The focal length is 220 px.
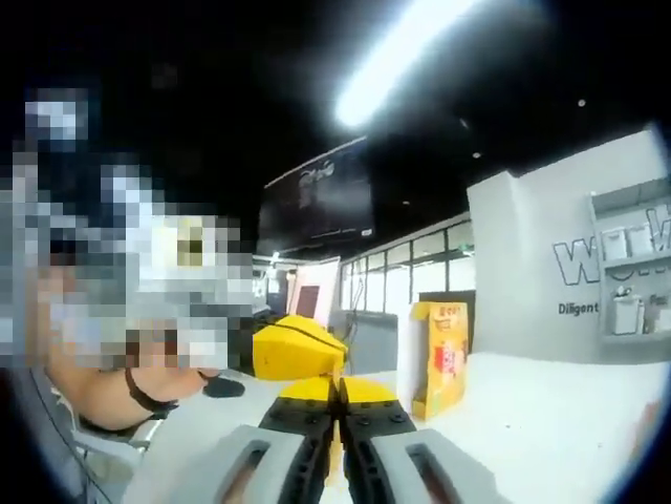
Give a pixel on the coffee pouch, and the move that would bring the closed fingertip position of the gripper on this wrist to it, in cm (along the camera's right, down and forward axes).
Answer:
[447,360], offset (21.7, 13.0, 26.8)

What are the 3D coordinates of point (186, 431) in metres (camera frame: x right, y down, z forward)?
(-0.248, 0.261, 0.227)

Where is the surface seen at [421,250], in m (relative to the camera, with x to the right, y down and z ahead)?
(1.753, -0.442, 4.359)

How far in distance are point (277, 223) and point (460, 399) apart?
34.82 inches

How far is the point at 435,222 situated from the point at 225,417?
171.18 inches

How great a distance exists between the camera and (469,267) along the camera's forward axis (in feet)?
10.754

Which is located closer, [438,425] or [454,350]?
[438,425]

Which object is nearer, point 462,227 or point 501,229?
point 501,229

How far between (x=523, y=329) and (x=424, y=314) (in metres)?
2.437

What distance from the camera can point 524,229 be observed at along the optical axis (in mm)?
1858

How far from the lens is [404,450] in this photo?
4.7cm

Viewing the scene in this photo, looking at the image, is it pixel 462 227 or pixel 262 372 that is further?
pixel 462 227

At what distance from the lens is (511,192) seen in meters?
1.963

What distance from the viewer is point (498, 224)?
2.158m

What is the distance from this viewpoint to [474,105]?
1.371 m

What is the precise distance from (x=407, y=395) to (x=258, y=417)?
30.0 cm

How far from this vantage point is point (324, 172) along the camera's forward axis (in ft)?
2.388

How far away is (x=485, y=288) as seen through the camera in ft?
7.525
